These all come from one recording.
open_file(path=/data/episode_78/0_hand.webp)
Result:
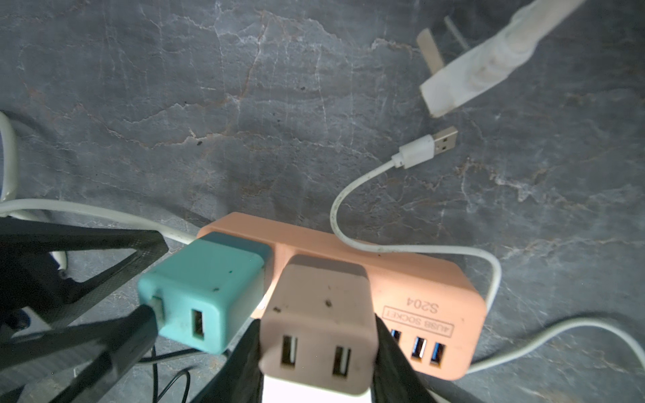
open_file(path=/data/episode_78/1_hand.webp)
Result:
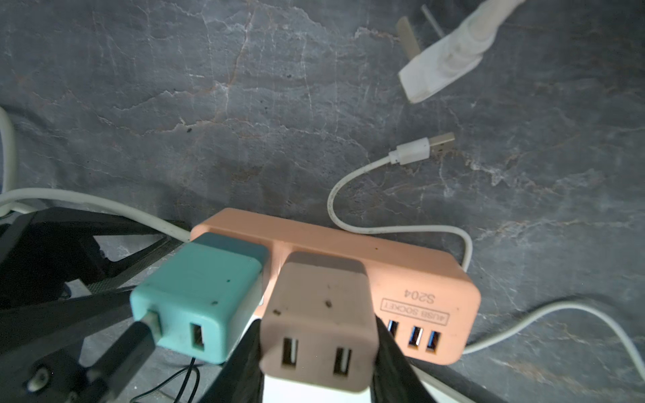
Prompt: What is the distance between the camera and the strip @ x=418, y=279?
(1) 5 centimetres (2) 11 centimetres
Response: 2

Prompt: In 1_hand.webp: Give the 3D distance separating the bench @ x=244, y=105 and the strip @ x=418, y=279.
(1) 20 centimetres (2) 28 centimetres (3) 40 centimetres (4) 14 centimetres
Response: 4

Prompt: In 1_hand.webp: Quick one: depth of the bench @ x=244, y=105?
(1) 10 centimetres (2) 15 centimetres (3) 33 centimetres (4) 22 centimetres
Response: 2

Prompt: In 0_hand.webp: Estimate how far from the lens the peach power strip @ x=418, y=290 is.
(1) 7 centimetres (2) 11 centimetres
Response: 2

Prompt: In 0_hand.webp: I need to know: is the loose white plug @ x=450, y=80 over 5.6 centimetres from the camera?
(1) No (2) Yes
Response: 2

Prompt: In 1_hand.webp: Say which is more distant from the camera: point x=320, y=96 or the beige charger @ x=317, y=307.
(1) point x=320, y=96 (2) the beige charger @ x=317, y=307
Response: 1

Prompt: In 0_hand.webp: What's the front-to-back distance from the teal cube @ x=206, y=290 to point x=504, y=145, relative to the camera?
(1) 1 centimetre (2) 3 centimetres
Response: 2

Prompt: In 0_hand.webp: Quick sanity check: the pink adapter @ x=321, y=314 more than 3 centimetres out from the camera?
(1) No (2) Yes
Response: 2

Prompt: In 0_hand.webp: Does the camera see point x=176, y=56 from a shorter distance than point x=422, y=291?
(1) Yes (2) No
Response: 2

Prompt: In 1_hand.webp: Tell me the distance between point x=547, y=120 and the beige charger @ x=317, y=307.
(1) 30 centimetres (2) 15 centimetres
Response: 2

